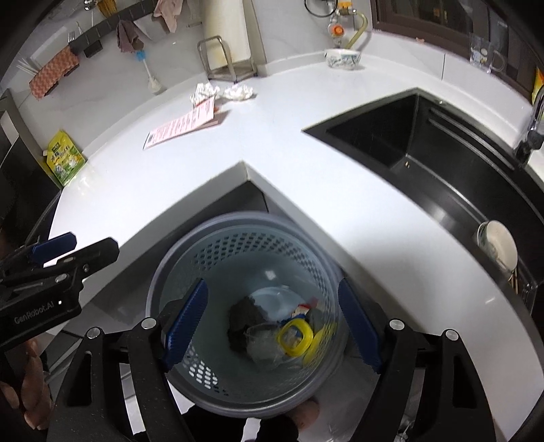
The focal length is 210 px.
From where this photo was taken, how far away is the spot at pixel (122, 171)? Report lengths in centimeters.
~33.1 cm.
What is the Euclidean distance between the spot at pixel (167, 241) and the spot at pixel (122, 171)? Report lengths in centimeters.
~21.3 cm.
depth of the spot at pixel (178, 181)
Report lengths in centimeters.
~26.1 cm.
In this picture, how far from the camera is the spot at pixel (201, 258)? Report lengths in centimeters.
~32.2 cm.
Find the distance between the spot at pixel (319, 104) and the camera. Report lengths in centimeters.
~32.3 cm.
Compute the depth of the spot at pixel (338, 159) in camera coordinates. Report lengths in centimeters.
~23.1 cm.
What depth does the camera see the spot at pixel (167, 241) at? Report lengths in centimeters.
~27.6 cm.
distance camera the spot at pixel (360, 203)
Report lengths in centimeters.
~19.1 cm.
